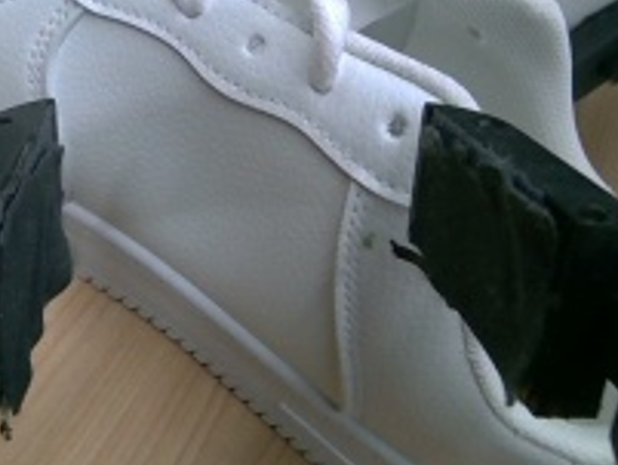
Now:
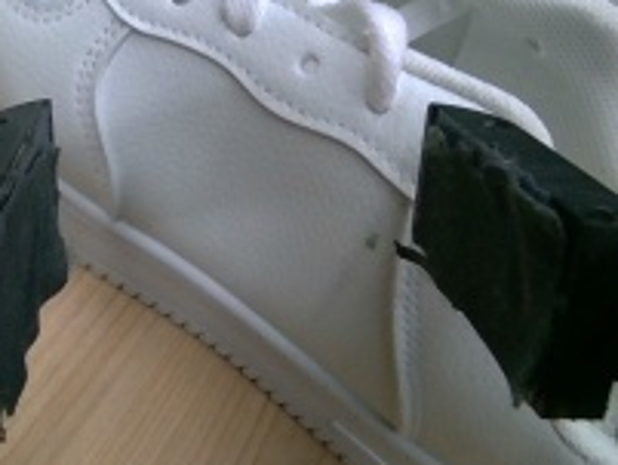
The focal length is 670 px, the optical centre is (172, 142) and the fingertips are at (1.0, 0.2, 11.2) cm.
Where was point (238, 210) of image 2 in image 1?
[192, 197]
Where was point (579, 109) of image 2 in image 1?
[519, 96]
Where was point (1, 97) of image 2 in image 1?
out of view
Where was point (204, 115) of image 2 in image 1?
[154, 95]
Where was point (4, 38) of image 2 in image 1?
out of view
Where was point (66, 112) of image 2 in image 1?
[22, 93]
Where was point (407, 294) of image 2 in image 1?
[348, 271]
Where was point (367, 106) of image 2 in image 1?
[310, 86]
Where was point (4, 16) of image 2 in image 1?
out of view
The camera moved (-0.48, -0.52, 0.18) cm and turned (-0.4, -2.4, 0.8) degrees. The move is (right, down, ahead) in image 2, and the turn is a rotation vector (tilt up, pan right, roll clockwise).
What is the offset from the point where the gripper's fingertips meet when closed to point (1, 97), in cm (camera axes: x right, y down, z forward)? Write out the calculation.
Match in image 1: out of view, so can't triangulate
Estimated depth ≈ 16.1 cm
Right of the camera = (x - centre x) · depth / focal length = (1 - 172) · 16.1 / 670 = -4.1 cm
Down from the camera = (y - centre y) · depth / focal length = (97 - 142) · 16.1 / 670 = -1.1 cm
Offset = (right, down, depth) - fingertips = (-4.1, -1.1, 16.1) - (1.0, 0.2, 11.2) = (-5.1, -1.3, 4.9) cm
Would closing now pinch that exact spot? no
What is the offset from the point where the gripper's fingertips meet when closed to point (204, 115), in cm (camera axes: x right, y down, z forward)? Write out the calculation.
Match in image 1: (154, 95)
Lens distortion: small
With the camera's turn undone = (154, 95) rotated by (0.4, 2.4, -0.8) degrees = (181, 90)
Disparity in y = 90 - 115 = -25 px
Pixels from centre = 90 - 142 = -52 px
Depth = (focal length · move down - pixels from centre · move ahead) / disparity = (670 · (-0.52) - (-52) · 0.18) / (-25) = (-348.4 - (-9.36)) / (-25) = -339.04 / (-25) = 13.6 cm
Right of the camera = (x - centre x) · depth / focal length = (204 - 172) · 13.6 / 670 = 0.6 cm
Down from the camera = (y - centre y) · depth / focal length = (115 - 142) · 13.6 / 670 = -0.5 cm
Offset = (right, down, depth) - fingertips = (0.6, -0.5, 13.6) - (1.0, 0.2, 11.2) = (-0.4, -0.7, 2.4) cm
Would closing now pinch that exact spot? no
